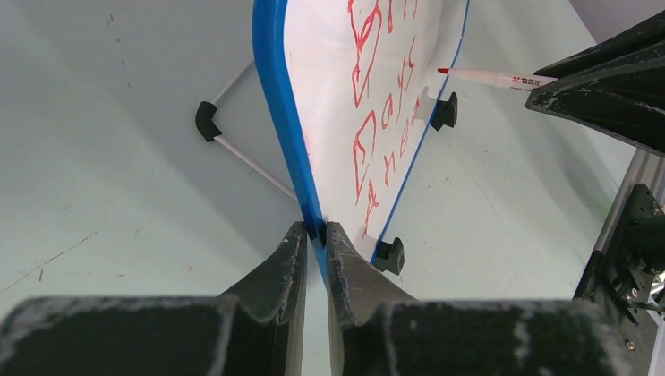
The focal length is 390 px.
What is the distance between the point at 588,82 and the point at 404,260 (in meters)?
0.167

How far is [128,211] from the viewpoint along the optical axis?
0.693 ft

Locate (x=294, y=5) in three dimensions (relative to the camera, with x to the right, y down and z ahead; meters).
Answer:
(-0.009, -0.043, 0.090)

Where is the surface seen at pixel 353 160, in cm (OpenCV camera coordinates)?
(0.8, -1.1, 16.1)

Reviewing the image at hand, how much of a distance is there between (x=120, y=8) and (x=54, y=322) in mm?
266

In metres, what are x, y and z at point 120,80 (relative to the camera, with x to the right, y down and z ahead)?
(-0.128, -0.065, 0.227)

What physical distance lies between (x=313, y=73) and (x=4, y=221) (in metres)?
0.179

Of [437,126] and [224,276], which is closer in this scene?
[224,276]

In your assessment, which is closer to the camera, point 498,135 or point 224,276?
point 224,276

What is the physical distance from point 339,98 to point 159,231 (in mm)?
145

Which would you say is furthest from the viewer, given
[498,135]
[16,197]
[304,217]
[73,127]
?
[498,135]

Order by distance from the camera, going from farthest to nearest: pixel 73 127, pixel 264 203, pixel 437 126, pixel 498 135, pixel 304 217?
pixel 498 135
pixel 437 126
pixel 264 203
pixel 73 127
pixel 304 217

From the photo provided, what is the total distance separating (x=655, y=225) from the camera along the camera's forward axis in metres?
0.454

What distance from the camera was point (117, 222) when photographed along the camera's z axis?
207 mm

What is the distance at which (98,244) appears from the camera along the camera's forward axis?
0.200 metres

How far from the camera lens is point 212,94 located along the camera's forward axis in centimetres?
25.5

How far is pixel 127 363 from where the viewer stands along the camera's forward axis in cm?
3.0

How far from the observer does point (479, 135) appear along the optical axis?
1.279 ft

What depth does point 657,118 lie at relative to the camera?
8.27 inches

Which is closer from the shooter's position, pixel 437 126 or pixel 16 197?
pixel 16 197

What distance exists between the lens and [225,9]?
27.6cm

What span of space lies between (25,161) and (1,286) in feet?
0.205

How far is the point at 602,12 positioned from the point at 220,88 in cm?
64.6
